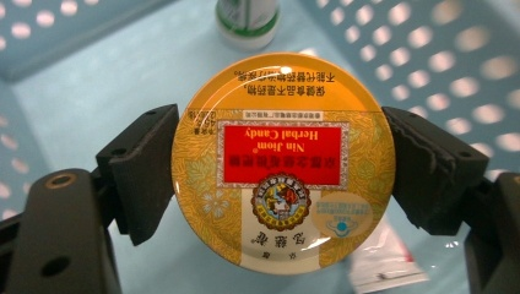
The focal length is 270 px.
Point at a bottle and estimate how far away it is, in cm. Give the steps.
Pixel: (248, 21)
Edges: (217, 24), (276, 24)
Apparent span = 276 - 217 = 59 px
True span ~ 3.6 cm
Depth = focal length * true span / apparent span = 270 * 3.6 / 59 = 16.5 cm
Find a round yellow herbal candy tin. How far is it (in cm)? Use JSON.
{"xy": [282, 162], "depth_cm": 7.7}
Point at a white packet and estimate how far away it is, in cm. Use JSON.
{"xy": [384, 260], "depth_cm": 13.4}
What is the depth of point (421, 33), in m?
0.12
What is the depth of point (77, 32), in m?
0.17
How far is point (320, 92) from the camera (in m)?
0.08
